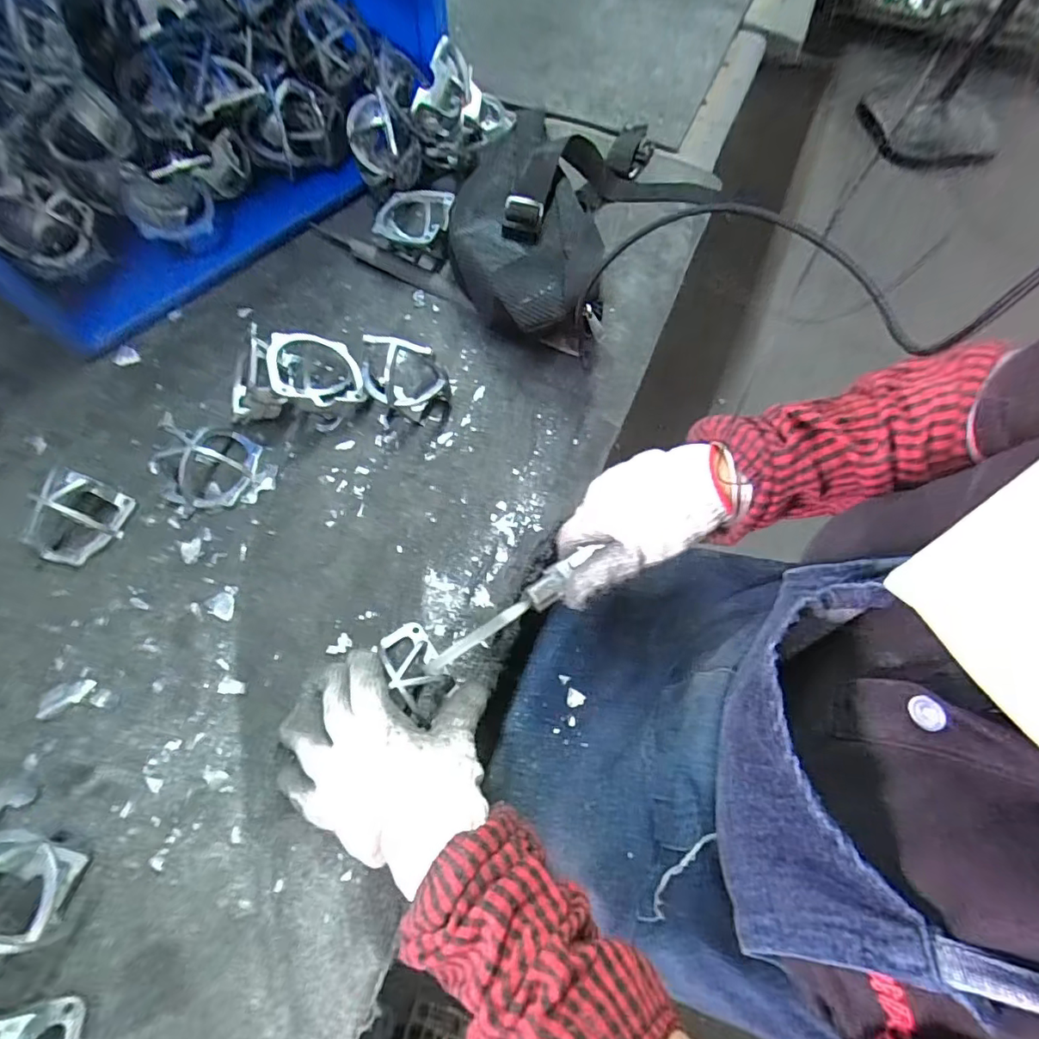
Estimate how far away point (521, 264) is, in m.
0.525
